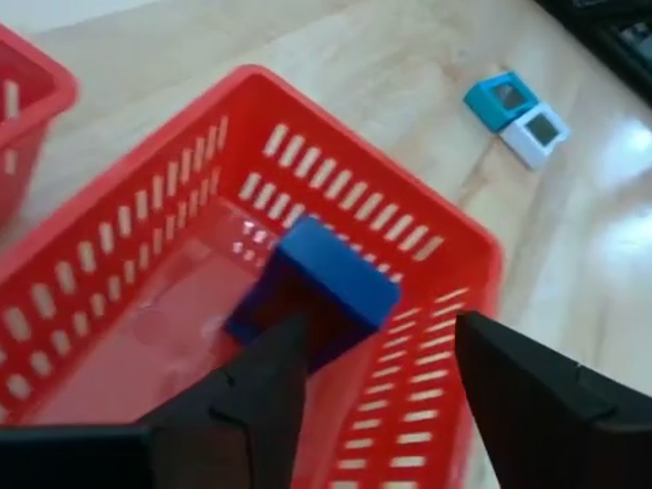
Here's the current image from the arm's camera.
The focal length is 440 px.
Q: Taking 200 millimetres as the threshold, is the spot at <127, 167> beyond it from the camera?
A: no
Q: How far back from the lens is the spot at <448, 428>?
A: roughly 113 millimetres
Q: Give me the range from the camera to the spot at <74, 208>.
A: roughly 101 millimetres
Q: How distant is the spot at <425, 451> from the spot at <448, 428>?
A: roughly 9 millimetres
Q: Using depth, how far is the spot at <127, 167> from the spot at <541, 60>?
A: roughly 455 millimetres
